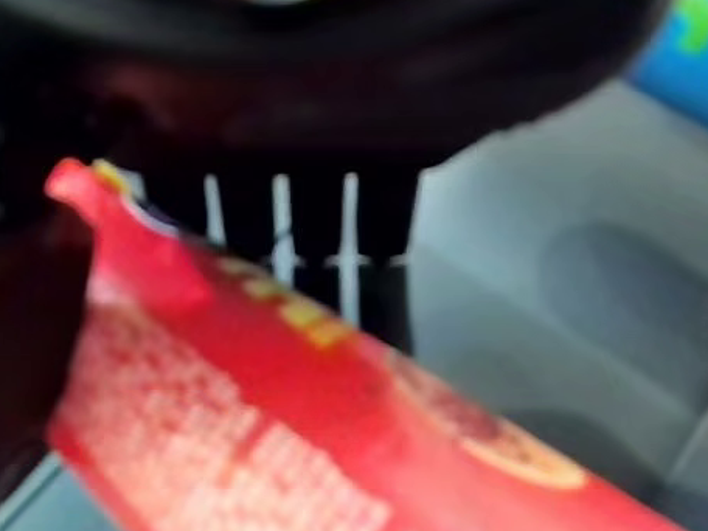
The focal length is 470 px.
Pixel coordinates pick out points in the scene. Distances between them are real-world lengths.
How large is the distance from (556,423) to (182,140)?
203 millimetres

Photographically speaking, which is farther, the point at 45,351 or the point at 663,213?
the point at 663,213

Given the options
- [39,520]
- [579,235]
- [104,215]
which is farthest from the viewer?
[579,235]

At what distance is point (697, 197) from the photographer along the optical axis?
260 mm

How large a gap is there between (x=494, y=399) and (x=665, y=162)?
16.3 cm

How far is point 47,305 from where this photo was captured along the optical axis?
66 millimetres

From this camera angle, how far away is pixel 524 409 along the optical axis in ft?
0.695

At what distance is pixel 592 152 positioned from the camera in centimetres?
27.4

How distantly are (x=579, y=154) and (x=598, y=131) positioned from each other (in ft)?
0.065

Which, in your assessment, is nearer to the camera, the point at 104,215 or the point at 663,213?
the point at 104,215

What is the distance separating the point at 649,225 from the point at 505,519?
0.744 feet

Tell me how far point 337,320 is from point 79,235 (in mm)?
50

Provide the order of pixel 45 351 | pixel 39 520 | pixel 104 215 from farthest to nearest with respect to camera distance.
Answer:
pixel 39 520
pixel 104 215
pixel 45 351

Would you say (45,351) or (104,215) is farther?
(104,215)

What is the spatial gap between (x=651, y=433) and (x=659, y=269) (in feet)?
0.261

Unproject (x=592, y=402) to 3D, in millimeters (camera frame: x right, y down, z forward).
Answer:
(102, 60, 214)

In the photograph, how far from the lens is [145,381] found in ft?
0.268

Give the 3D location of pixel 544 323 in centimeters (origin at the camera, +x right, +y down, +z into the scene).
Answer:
(8.8, 2.8, 23.0)

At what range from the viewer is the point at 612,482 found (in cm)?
19.8

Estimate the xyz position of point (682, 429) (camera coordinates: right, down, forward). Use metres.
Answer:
(0.135, 0.069, 0.209)

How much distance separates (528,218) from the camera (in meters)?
0.257

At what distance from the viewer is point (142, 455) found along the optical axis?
0.256 feet

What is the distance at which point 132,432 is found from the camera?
0.260 feet
